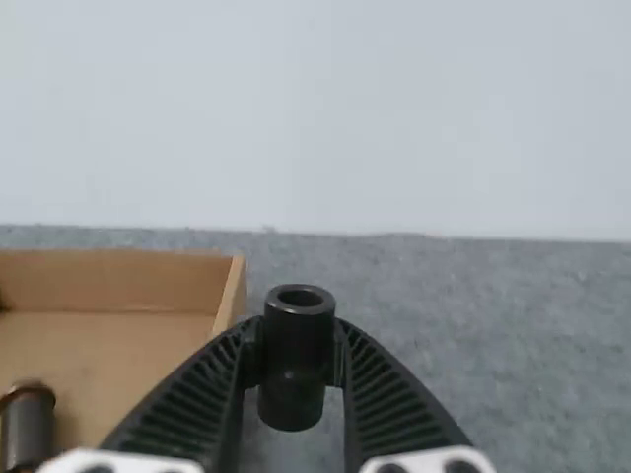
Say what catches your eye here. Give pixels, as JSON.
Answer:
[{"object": "black sleeve", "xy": [294, 360]}]

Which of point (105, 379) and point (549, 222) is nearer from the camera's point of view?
point (105, 379)

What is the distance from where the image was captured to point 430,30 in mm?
355

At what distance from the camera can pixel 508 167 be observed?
40.4 centimetres

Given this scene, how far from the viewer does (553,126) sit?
38.8 cm

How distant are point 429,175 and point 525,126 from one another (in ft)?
0.295

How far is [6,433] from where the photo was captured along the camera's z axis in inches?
7.28

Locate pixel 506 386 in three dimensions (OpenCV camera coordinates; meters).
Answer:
(0.112, 0.093, 0.276)

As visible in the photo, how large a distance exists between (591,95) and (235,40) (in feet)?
0.982

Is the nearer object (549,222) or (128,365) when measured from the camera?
(128,365)

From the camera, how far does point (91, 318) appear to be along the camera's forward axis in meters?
0.288

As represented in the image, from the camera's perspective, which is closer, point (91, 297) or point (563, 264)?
point (91, 297)

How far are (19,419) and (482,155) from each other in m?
0.376

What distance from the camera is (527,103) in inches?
14.91

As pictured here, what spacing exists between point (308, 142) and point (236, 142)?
2.50 inches

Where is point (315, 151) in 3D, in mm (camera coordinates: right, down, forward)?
(-8, -77, 396)

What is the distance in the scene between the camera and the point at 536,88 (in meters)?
0.373

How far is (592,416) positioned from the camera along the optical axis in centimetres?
25.7
